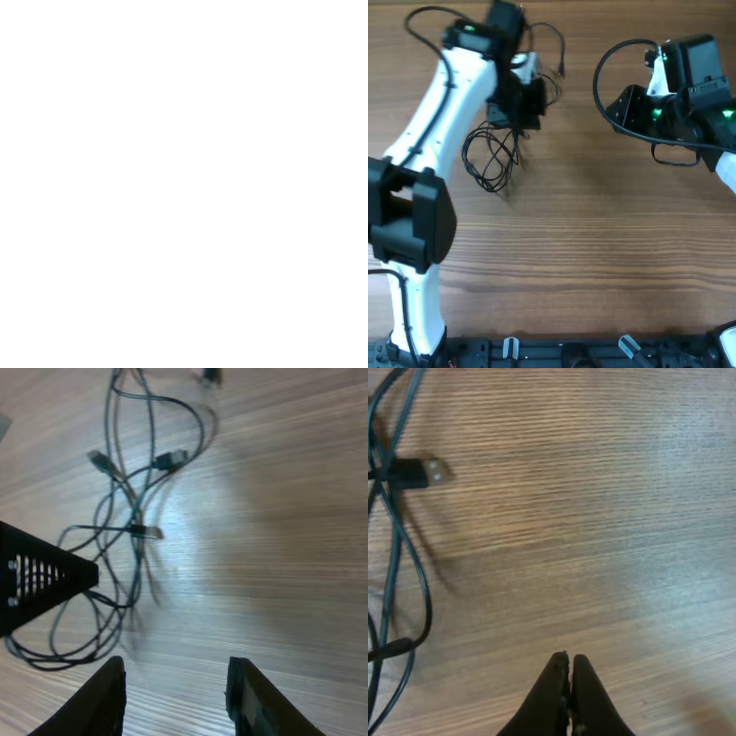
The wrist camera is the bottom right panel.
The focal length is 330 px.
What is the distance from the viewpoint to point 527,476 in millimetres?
191

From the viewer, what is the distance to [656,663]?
0.969 feet

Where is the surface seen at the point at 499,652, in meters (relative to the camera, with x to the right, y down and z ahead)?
(-0.037, 0.072, 0.239)

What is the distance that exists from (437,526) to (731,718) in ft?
1.311

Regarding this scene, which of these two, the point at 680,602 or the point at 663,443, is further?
the point at 680,602

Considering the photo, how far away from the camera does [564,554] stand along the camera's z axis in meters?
0.220

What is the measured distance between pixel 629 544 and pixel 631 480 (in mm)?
45

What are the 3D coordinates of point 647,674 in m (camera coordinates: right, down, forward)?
(0.088, 0.112, 0.298)

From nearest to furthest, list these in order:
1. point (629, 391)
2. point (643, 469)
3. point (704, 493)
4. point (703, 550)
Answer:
1. point (629, 391)
2. point (643, 469)
3. point (704, 493)
4. point (703, 550)

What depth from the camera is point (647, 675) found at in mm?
298

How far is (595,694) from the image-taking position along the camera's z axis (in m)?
0.067

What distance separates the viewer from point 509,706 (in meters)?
0.265

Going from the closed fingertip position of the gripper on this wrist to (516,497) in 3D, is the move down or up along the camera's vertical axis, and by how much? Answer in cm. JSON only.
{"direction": "up", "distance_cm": 6.6}

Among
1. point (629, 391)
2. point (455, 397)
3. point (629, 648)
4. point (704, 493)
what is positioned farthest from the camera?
point (629, 648)

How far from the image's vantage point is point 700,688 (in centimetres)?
33.3

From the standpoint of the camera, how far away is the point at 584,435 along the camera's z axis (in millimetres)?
190

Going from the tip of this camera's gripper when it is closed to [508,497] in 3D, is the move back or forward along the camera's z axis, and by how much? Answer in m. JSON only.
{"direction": "forward", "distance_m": 0.098}

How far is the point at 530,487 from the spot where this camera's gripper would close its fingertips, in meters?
0.124

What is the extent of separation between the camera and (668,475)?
0.216 m

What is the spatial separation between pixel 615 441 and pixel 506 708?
21.6cm

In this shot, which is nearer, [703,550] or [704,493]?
[704,493]

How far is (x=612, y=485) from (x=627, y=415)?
0.136 feet

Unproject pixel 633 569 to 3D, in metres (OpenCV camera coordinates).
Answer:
(0.060, 0.013, 0.241)

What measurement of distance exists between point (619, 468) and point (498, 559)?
0.094m

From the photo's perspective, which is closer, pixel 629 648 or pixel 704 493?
pixel 704 493

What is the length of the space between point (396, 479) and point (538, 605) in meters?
0.117

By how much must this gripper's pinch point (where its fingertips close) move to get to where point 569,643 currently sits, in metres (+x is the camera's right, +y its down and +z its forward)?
(0.009, 0.036, 0.159)
